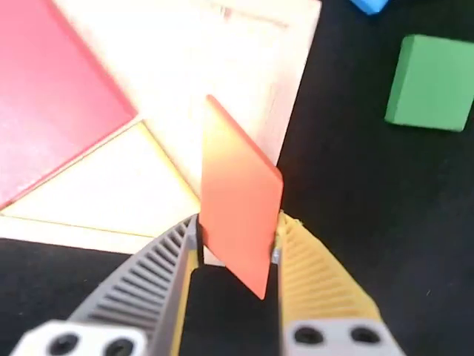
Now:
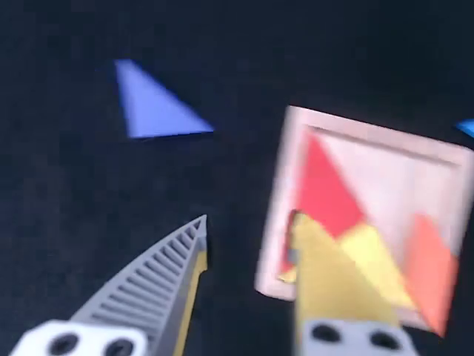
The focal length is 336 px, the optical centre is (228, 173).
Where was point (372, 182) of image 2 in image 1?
[163, 78]
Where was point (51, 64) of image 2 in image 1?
out of view
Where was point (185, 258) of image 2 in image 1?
on the gripper
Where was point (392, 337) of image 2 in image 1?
on the gripper
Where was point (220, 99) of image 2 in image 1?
out of view
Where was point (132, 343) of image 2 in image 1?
on the gripper
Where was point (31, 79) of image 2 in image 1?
out of view
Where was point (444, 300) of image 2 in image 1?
hidden
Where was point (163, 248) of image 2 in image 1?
on the gripper
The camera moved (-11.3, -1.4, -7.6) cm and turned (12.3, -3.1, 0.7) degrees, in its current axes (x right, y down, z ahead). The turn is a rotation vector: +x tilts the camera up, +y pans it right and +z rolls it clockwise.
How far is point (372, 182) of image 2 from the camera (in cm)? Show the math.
In image 1: (163, 78)
Lens distortion: small
With the camera's turn undone = (163, 78) rotated by (-12.3, 3.1, -0.7) degrees = (183, 154)
Shift in x = 183 - 372 = -189 px
Pixels from centre = 183 - 228 = -45 px
Depth = (focal length * move right - pixels from centre * move ahead) / shift = (336 * (-11.3) - (-45) * (-7.6)) / (-189) = (-3796.8 - 342) / (-189) = -4138.8 / (-189) = 21.9 cm
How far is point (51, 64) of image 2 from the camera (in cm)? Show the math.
In image 1: out of view, so can't triangulate
Depth: about 20.8 cm
